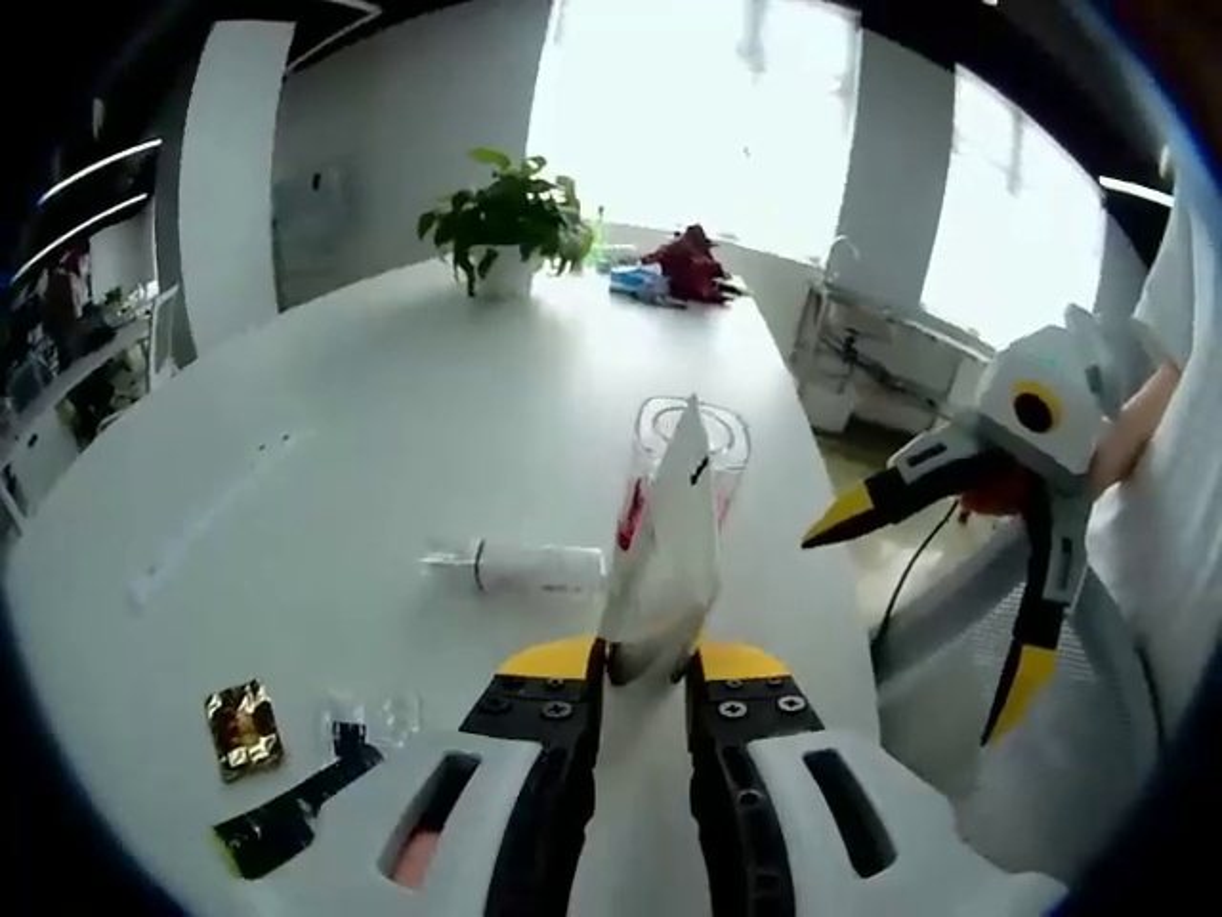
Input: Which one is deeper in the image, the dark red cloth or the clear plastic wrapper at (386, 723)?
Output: the dark red cloth
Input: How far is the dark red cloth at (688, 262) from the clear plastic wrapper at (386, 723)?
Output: ~1083 mm
